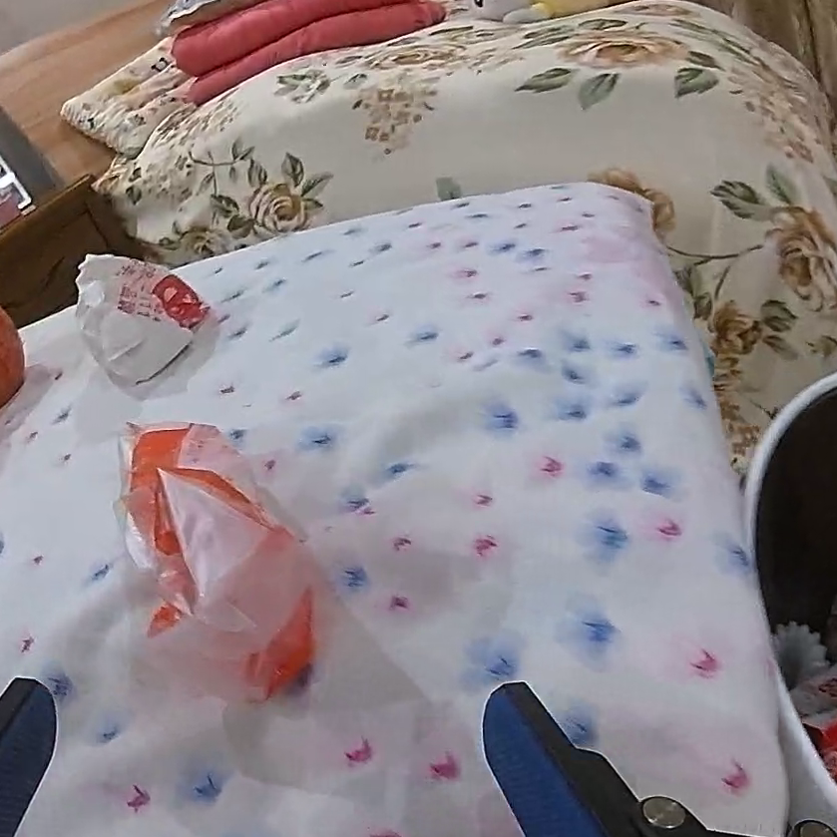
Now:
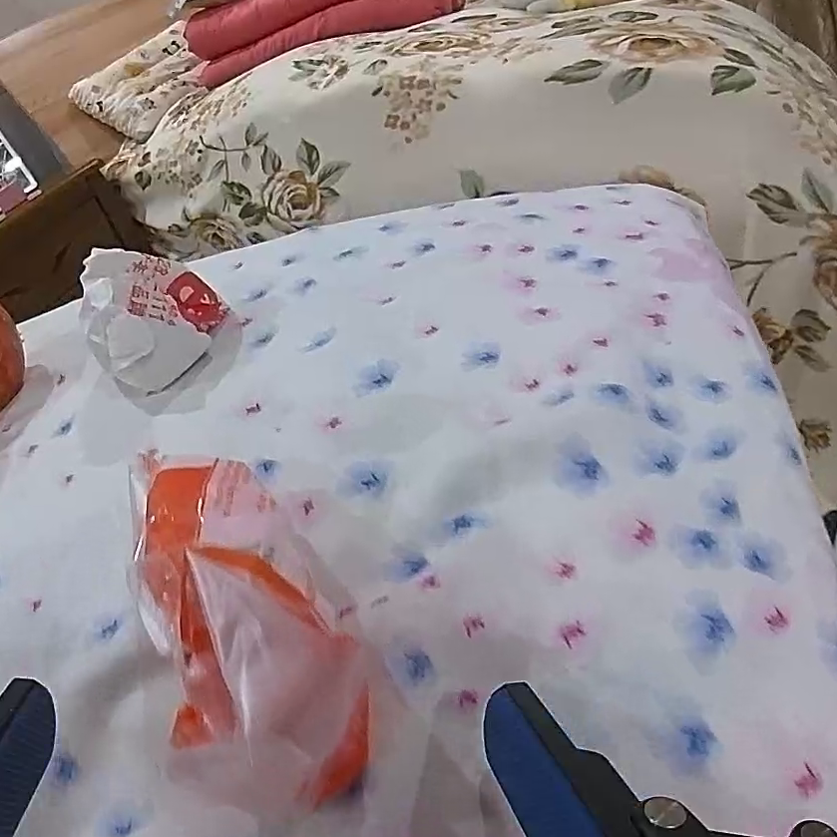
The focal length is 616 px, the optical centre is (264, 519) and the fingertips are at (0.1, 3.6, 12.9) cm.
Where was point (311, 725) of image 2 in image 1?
[253, 594]
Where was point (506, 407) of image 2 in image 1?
[440, 374]
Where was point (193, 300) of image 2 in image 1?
[176, 300]
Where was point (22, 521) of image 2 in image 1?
[24, 495]
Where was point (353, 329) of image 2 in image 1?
[316, 319]
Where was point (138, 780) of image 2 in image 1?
[123, 691]
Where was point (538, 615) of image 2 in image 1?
[456, 533]
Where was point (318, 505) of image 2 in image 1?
[279, 462]
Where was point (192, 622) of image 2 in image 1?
[162, 527]
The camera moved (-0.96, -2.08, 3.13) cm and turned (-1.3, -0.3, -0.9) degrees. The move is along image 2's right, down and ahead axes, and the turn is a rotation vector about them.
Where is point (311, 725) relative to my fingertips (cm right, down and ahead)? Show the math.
In image 1: (253, 594)
Lens distortion: small
Without the rotation = (253, 594) rotated by (1.3, 0.3, 0.9) degrees = (255, 580)
Parallax in y = 580 - 725 = -145 px
Pixels from centre = 580 - 519 = 61 px
Depth = (focal length * move down - pixels from centre * move ahead) / parallax = (616 * (-2.08) - 61 * 3.13) / (-145) = (-1281.28 - 190.93) / (-145) = -1472.21 / (-145) = 10.2 cm
Right of the camera = (x - centre x) * depth / focal length = (311 - 264) * 10.2 / 616 = 0.8 cm
Down from the camera = (y - centre y) * depth / focal length = (725 - 519) * 10.2 / 616 = 3.4 cm
Offset = (right, down, depth) - fingertips = (0.8, 3.4, 10.2) - (0.1, 3.6, 12.9) = (0.7, -0.2, -2.7) cm
Would the fingertips close on that exact spot? maybe
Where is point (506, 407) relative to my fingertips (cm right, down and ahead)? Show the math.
In image 1: (440, 374)
Lens distortion: too large to triangulate
Depth by eye: about 17.9 cm
Right of the camera: about 7.5 cm
Down from the camera: about -3.5 cm
Offset = (right, down, depth) - fingertips = (7.5, -3.5, 17.9) - (0.1, 3.6, 12.9) = (7.4, -7.1, 5.0) cm
Would the fingertips close on that exact spot? no
